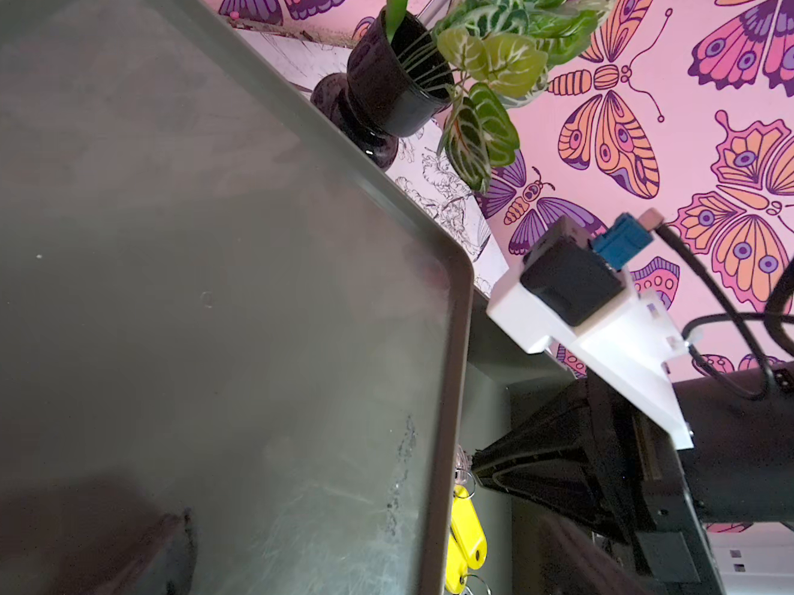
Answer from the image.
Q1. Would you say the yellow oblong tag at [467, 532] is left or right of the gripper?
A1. right

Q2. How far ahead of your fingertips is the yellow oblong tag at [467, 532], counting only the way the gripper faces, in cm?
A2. 9.2 cm

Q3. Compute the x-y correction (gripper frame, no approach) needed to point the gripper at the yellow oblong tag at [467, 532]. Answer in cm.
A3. right by 5.8 cm and down by 12.5 cm

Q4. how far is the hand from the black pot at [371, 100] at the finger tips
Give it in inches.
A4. 13.6 in

